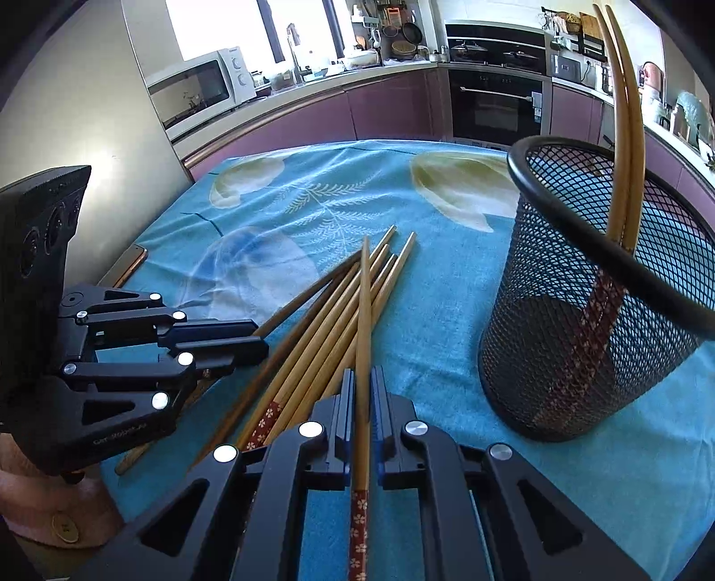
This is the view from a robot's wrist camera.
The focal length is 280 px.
the spot at pixel (238,98) or the spot at pixel (431,359) in front	The spot at pixel (431,359).
the spot at pixel (442,85) observed depth	61.5 inches.
which farther the spot at pixel (312,237) vs the spot at pixel (434,339)	The spot at pixel (312,237).
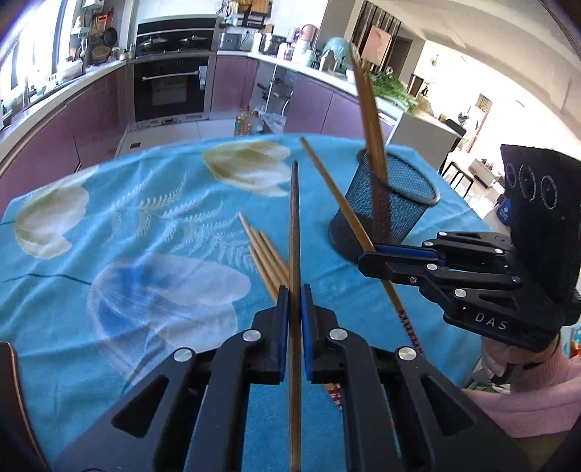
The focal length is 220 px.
the spot at pixel (239,178) or the spot at pixel (332,320) in front	The spot at pixel (332,320).
the spot at pixel (271,414) observed depth	4.6 inches.
which farther the spot at pixel (348,92) vs the spot at pixel (244,73)	The spot at pixel (244,73).
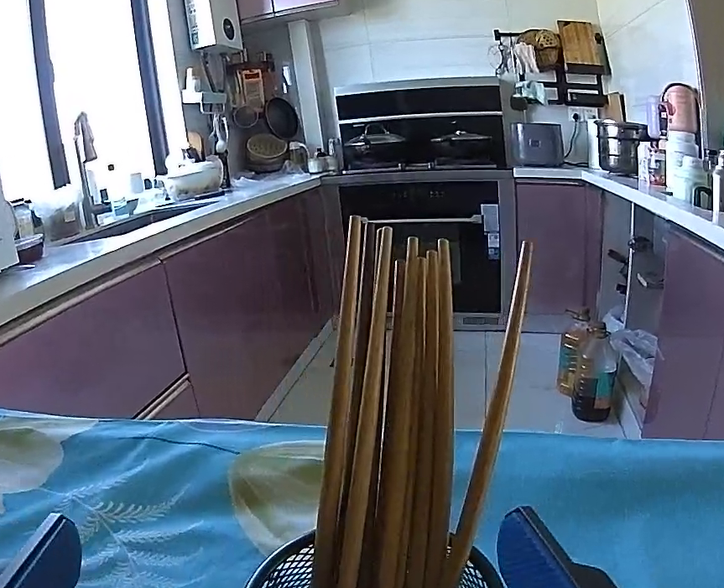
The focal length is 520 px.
the spot at pixel (564,429) or the spot at pixel (376,205) in front	The spot at pixel (564,429).
the spot at pixel (184,176) observed depth	80.6 inches.
which farther the spot at pixel (447,24) vs the spot at pixel (664,364)	The spot at pixel (447,24).
